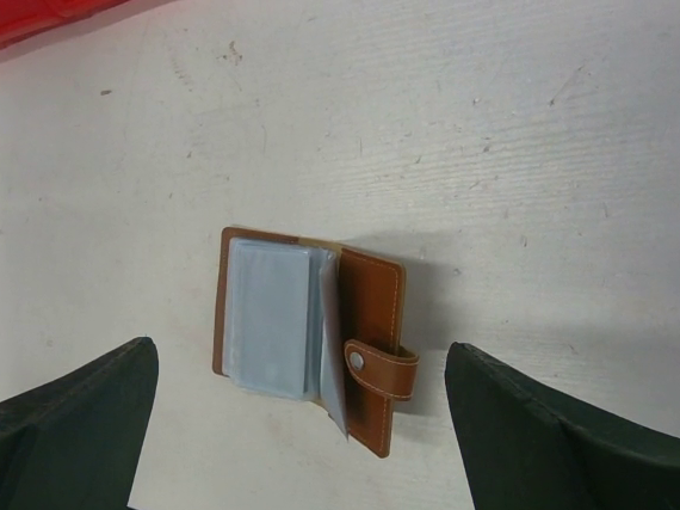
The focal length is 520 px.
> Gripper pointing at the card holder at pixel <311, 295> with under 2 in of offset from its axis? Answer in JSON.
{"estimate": false}
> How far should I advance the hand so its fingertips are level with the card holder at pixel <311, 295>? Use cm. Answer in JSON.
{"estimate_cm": 11.5}
